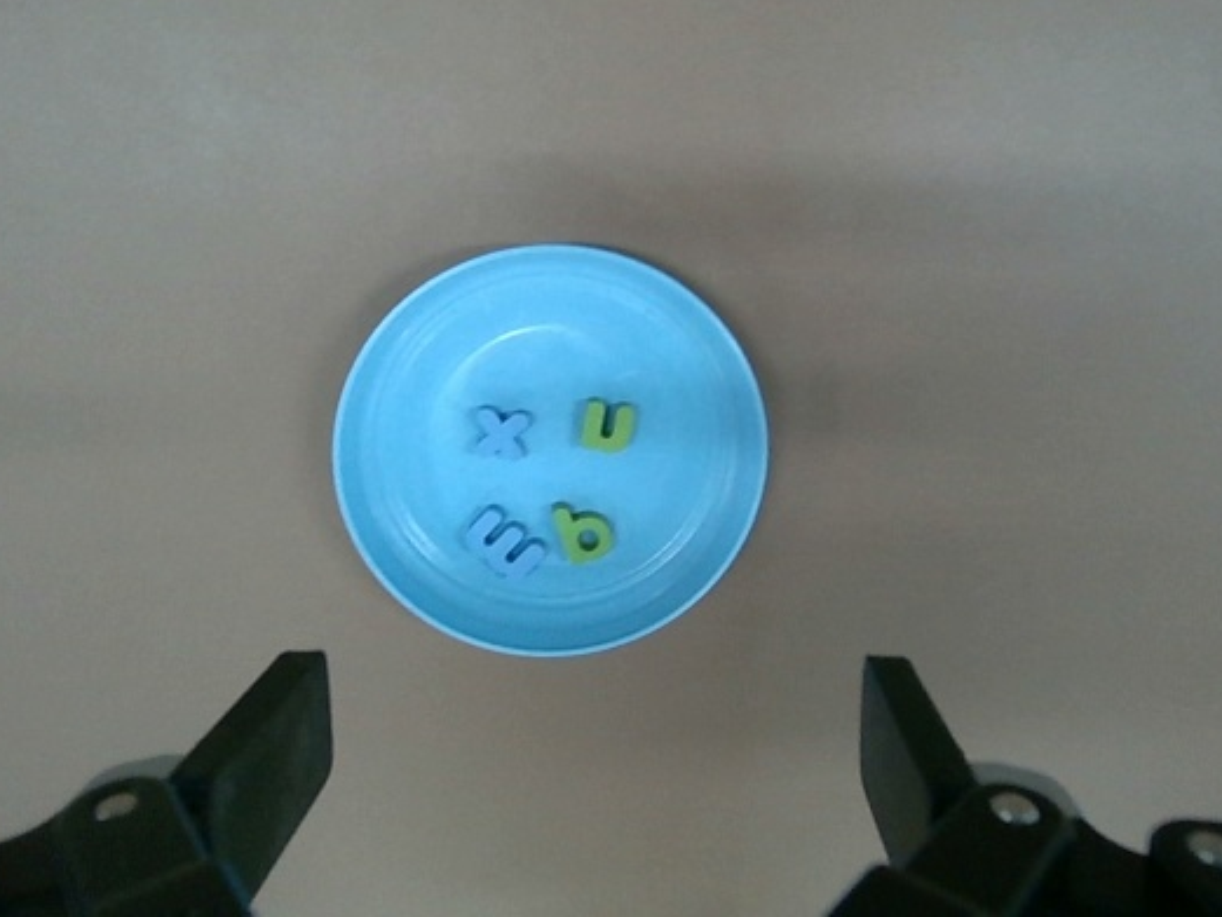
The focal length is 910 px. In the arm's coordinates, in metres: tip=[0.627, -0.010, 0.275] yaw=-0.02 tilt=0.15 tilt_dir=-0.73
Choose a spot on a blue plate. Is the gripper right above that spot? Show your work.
Blue plate: at (554, 442)
Spot straight below the gripper: (565, 389)
Error right in the image ≈ -0.006 m
Error up in the image ≈ -0.026 m
Image right, in the arm's axes = (cos(yaw), sin(yaw)) = (cos(-0.02), sin(-0.02)) = (1.000, -0.020)
Image up, in the arm's axes = (-sin(yaw), cos(yaw)) = (0.020, 1.000)
Move = error right × image right + error up × image up = -0.006 × (1.000, -0.020) + (-0.026) × (0.020, 1.000) = (-0.007, -0.026) m
Goal = tip + move = (0.627, -0.010) + (-0.007, -0.026) = (0.620, -0.036) m
Length of the move = √((-0.007)² + (-0.026)²) = 0.027 m
Lined up (within 0.02 m)? 0.027 ≥ 0.02, so no
